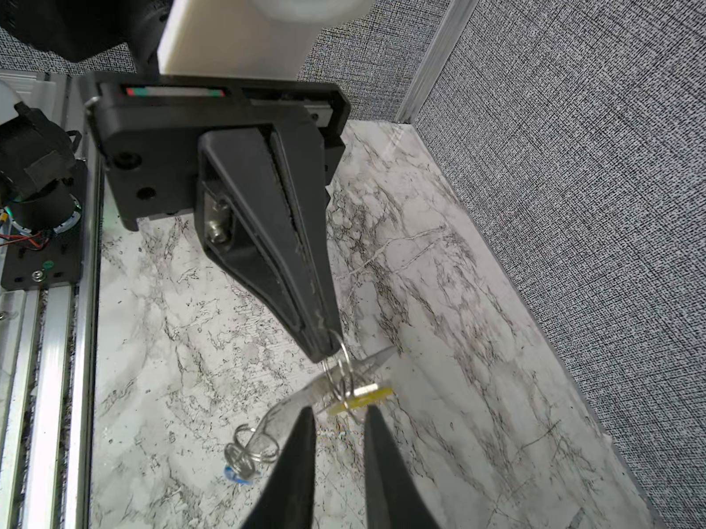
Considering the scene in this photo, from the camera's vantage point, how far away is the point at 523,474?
445 mm

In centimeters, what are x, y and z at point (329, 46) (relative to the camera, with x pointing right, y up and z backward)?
(-5.4, 46.5, -65.5)

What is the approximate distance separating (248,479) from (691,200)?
2.220 feet

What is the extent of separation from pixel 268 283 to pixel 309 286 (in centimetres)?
3.0

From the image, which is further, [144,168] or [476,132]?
[476,132]

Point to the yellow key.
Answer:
(365,396)

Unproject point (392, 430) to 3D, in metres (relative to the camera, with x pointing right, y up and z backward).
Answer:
(0.052, -0.209, -0.410)

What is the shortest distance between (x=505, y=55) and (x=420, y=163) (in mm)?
264

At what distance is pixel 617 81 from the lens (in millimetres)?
483

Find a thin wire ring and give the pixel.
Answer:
[343,361]

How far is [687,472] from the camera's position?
0.482 metres

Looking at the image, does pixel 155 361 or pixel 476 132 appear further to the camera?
pixel 476 132

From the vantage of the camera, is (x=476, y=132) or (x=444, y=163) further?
(x=444, y=163)

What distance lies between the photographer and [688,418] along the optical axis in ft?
1.556

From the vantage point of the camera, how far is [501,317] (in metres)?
0.586

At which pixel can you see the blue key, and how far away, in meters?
[238,475], 0.320 meters

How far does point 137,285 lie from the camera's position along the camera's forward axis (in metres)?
0.385

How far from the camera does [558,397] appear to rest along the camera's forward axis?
53.7cm

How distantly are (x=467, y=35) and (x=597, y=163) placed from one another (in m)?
0.409

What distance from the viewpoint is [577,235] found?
1.855 feet
